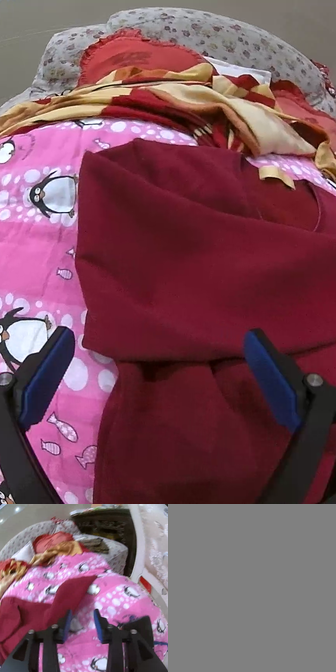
> Which of the spot at <101, 582> or the spot at <64, 558> is the shorter distance from the camera?
the spot at <101, 582>
> Which of the spot at <49, 550> or the spot at <30, 537> is the shorter distance from the camera?
the spot at <49, 550>
> Which of the spot at <35, 552> or the spot at <70, 553> is the shorter distance from the camera?
the spot at <70, 553>
